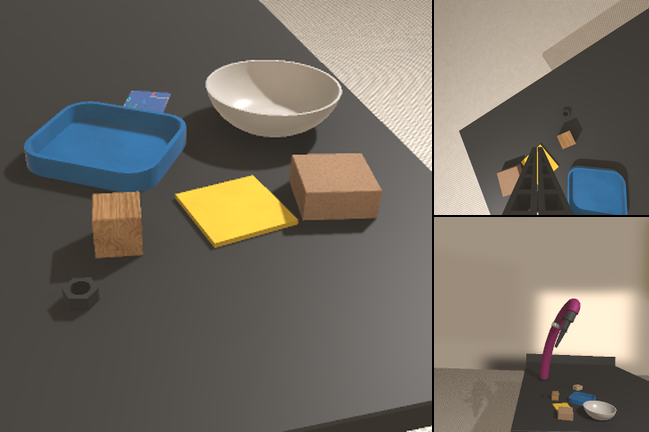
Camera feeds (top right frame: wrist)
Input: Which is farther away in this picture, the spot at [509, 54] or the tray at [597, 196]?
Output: That's the spot at [509, 54].
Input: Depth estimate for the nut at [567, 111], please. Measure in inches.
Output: Roughly 17 in from the viewpoint.
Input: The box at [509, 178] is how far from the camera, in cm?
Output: Looks like 42 cm.
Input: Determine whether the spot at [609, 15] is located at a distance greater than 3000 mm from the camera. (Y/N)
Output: N
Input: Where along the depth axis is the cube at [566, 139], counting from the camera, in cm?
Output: 39 cm.
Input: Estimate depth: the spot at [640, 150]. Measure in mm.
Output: That's 390 mm.
